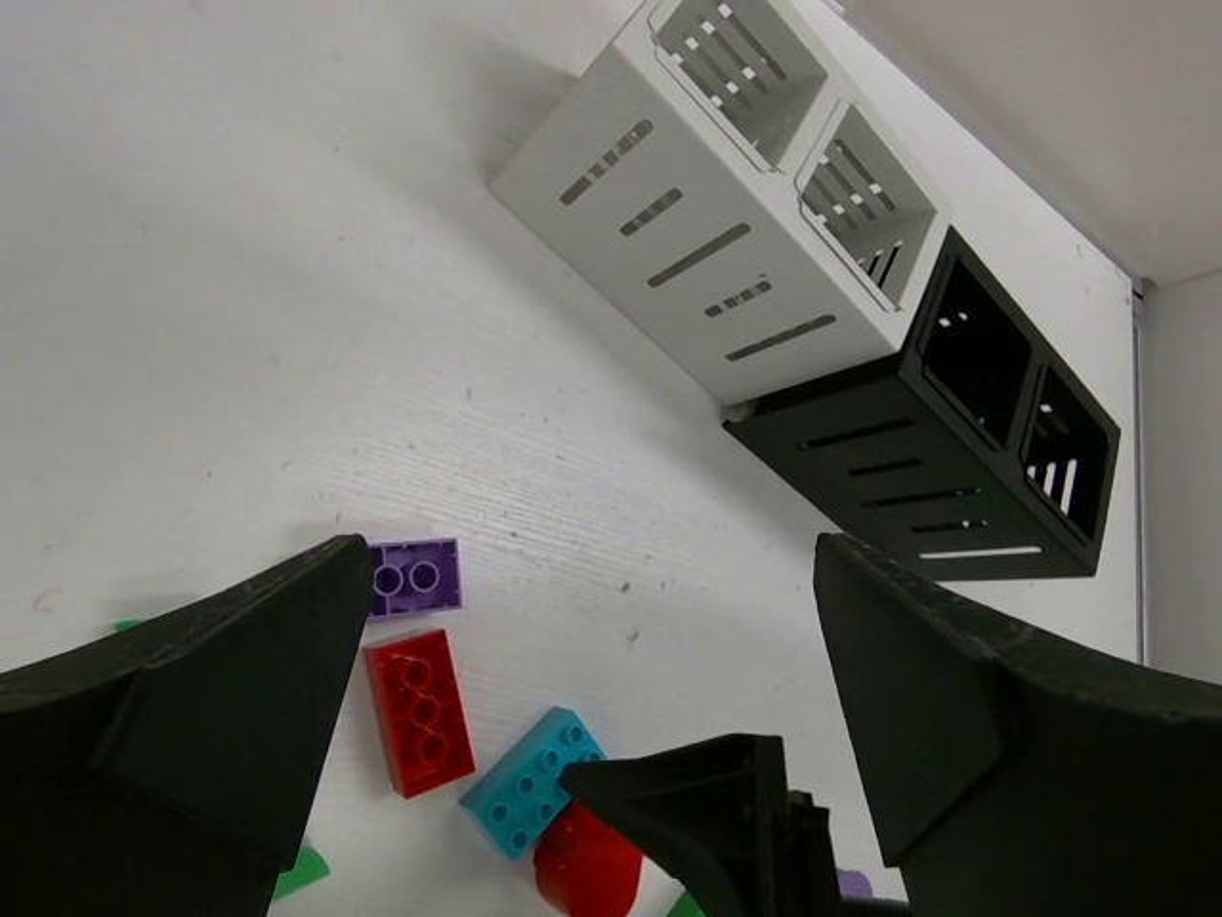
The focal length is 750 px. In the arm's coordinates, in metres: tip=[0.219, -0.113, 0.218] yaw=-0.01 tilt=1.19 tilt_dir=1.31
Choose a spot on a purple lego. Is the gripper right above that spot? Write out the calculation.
Purple lego: at (413, 572)
Spot straight below the gripper: (342, 598)
Offset right in the image ≈ 0.025 m
Offset up in the image ≈ 0.012 m
Image right, in the arm's axes = (cos(yaw), sin(yaw)) = (cos(-0.01), sin(-0.01)) = (1.000, -0.010)
Image up, in the arm's axes = (-sin(yaw), cos(yaw)) = (0.010, 1.000)
Move = offset right · image right + offset up · image up = 0.025 · (1.000, -0.010) + 0.012 · (0.010, 1.000) = (0.025, 0.012) m
Target = tip + move = (0.219, -0.113) + (0.025, 0.012) = (0.244, -0.101) m
Length of the move = √(0.025² + 0.012²) = 0.028 m
Lined up (within 0.02 m)? 0.028 ≥ 0.02, so no
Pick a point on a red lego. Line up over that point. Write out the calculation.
Red lego: at (422, 721)
Spot straight below the gripper: (342, 598)
Offset right in the image ≈ 0.033 m
Offset up in the image ≈ -0.051 m
Image right, in the arm's axes = (cos(yaw), sin(yaw)) = (cos(-0.01), sin(-0.01)) = (1.000, -0.010)
Image up, in the arm's axes = (-sin(yaw), cos(yaw)) = (0.010, 1.000)
Move = offset right · image right + offset up · image up = 0.033 · (1.000, -0.010) + (-0.051) · (0.010, 1.000) = (0.032, -0.051) m
Target = tip + move = (0.219, -0.113) + (0.032, -0.051) = (0.251, -0.164) m
Length of the move = √(0.032² + (-0.051)²) = 0.060 m
Lined up to begin with (within 0.02 m)? 0.060 ≥ 0.02, so no
